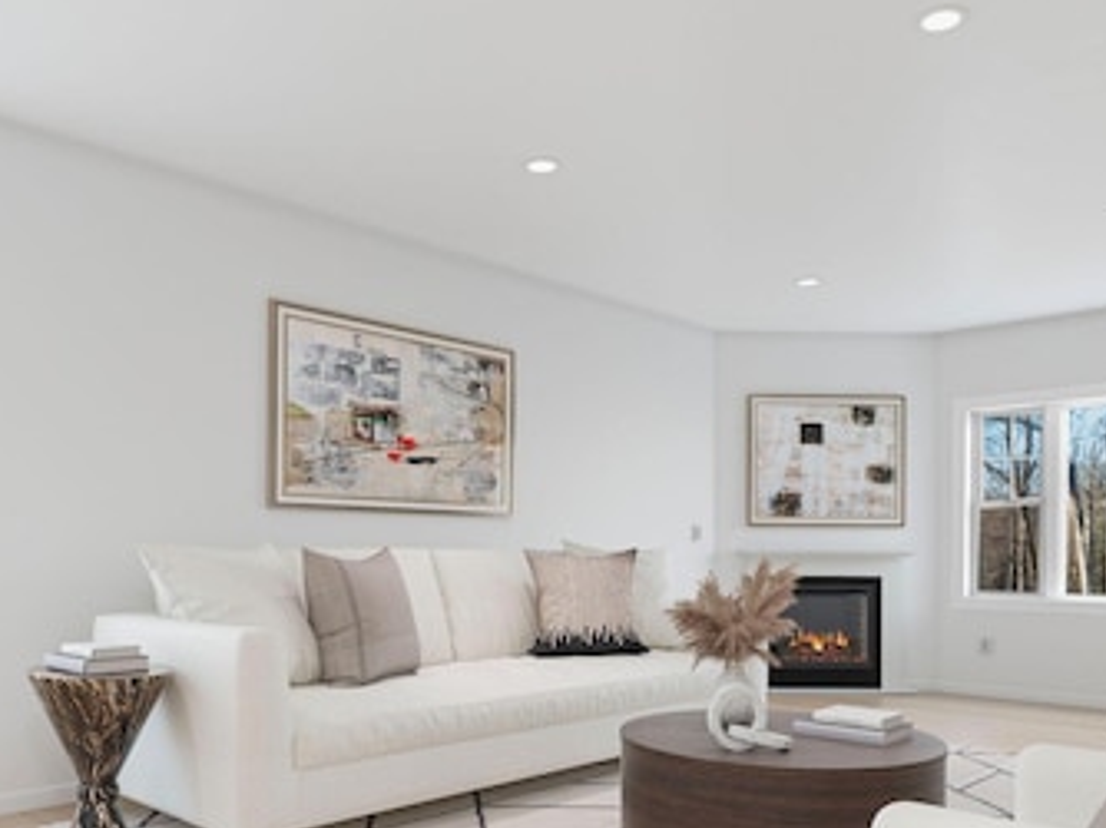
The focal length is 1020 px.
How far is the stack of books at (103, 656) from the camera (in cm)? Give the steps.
Endpoints: (44, 658), (149, 658)
Physical size ≈ 31.4 cm
Size in pixels = 149 - 44 = 105 px
Depth = focal length * physical size / size in pixels = 1020 * 31.4 / 105 = 305.0 cm
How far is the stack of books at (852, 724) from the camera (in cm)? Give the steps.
Endpoints: (795, 720), (911, 732)
Physical size ≈ 34.6 cm
Size in pixels = sqrt((911 - 795)^2 + (732 - 720)^2) = 117 px
Depth = focal length * physical size / size in pixels = 1020 * 34.6 / 117 = 301.6 cm
